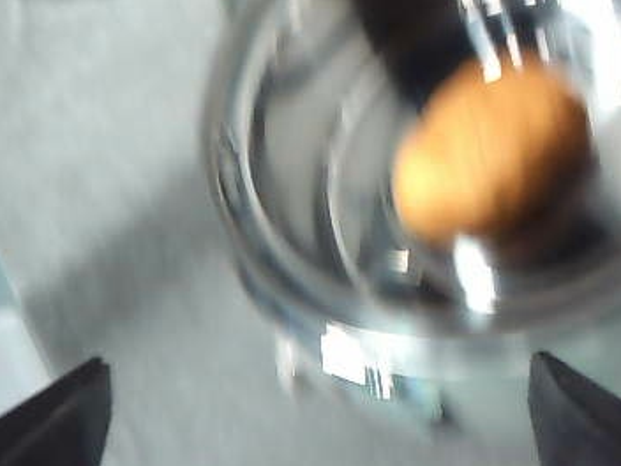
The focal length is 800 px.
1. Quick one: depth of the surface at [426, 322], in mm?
277 millimetres.
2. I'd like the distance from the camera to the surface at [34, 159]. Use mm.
601 millimetres.
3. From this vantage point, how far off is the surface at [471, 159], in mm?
324 millimetres.
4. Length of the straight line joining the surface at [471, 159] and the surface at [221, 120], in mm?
112 millimetres.
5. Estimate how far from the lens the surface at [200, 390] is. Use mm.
459 millimetres.
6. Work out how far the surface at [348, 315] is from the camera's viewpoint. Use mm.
290 millimetres.
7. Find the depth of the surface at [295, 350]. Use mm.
321 millimetres.
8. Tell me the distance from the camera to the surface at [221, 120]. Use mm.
355 millimetres.
